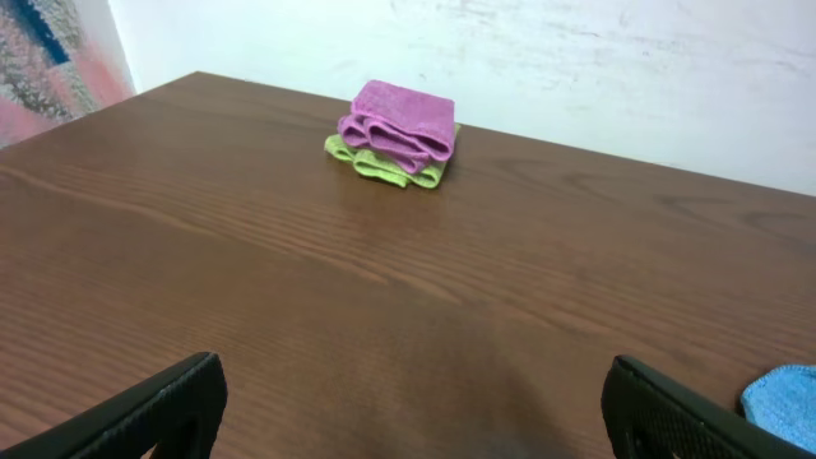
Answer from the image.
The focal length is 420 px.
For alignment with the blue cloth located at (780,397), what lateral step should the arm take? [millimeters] right by 256 millimeters
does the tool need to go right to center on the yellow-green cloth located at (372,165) no
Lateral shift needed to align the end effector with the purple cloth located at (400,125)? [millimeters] left by 10 millimeters
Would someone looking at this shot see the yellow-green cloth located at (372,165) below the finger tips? no
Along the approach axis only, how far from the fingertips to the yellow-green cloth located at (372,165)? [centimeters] around 35.6 centimeters
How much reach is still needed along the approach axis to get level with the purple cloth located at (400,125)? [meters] around 0.351 meters
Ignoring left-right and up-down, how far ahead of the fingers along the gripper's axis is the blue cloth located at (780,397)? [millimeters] around 134 millimeters
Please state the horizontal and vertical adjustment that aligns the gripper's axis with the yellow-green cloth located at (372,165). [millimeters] left by 41 millimeters and down by 60 millimeters
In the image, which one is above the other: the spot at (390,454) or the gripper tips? the gripper tips
